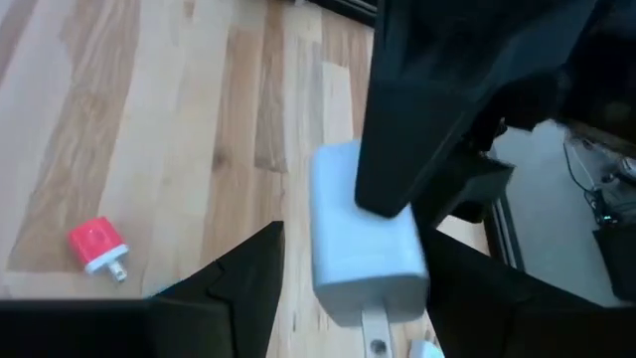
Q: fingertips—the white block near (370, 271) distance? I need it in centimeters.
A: 2.6 centimeters.
